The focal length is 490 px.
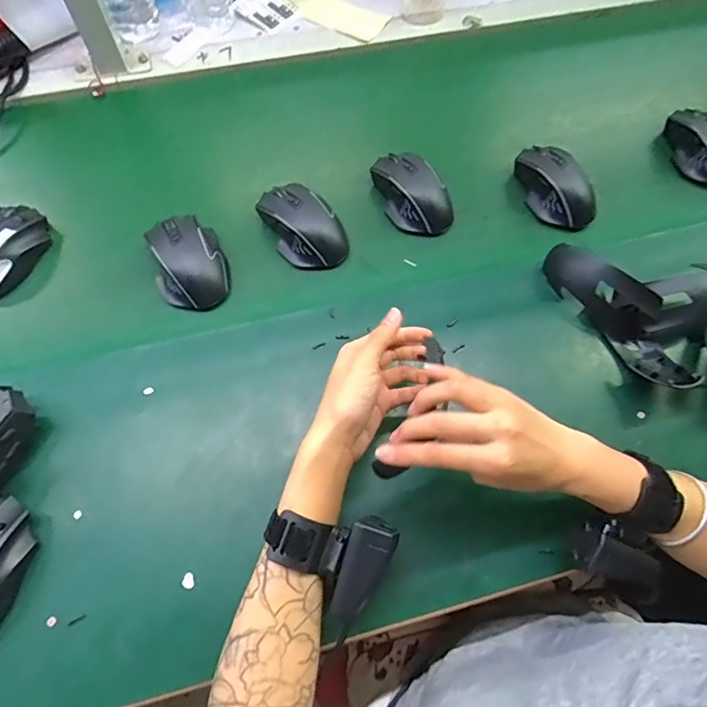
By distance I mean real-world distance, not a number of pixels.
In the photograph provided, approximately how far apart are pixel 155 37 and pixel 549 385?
0.697 m

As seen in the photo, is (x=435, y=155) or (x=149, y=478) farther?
(x=435, y=155)

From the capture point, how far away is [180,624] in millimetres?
392

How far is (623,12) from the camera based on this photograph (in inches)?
32.69

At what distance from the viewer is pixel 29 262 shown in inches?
20.58

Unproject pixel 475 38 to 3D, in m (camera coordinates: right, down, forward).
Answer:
(0.170, -0.439, 0.676)

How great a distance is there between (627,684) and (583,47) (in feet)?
2.868

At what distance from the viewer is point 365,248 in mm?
541

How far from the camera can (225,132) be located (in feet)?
2.620

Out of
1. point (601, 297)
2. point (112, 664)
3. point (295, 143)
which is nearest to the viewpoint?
point (112, 664)

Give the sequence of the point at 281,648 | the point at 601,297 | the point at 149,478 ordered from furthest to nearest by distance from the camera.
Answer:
the point at 601,297
the point at 149,478
the point at 281,648

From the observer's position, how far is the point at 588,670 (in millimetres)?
288

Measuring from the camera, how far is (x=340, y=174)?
848 millimetres

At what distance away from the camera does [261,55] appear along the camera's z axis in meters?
0.677

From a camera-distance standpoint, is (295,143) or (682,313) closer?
(682,313)

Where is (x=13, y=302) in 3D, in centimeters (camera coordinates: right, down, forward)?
(-35.9, -5.4, 51.3)

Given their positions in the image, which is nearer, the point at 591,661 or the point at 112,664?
the point at 591,661

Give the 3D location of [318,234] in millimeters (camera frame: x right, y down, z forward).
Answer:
(-37, -126, 512)

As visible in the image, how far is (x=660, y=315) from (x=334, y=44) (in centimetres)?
55.0

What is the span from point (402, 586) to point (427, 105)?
670 millimetres

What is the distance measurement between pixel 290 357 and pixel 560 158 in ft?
1.254

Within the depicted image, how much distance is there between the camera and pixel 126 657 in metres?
0.375

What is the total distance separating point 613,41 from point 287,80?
0.574 meters
